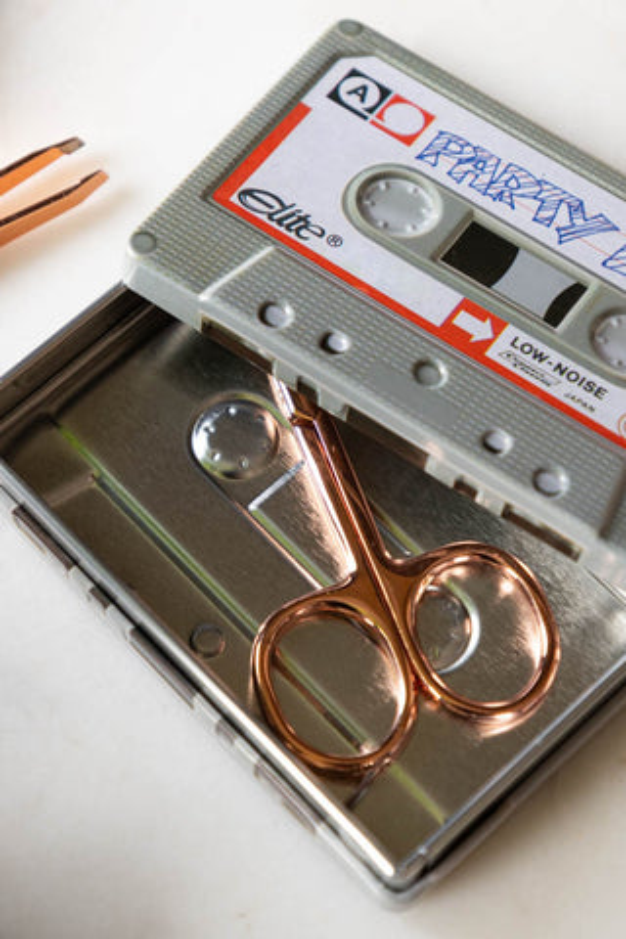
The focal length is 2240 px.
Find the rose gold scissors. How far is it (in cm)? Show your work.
Pixel: (390, 609)
Edge pixels: (284, 394), (460, 715)
Apparent span = √((460 − 284)² + (715 − 394)²) = 366 px
True span ≈ 5.8 cm
Distance = focal length × true span ÷ apparent span = 2240 × 5.8 ÷ 366 = 35.5 cm
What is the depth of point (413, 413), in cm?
35.5
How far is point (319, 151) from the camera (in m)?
0.381
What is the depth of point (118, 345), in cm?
37.9
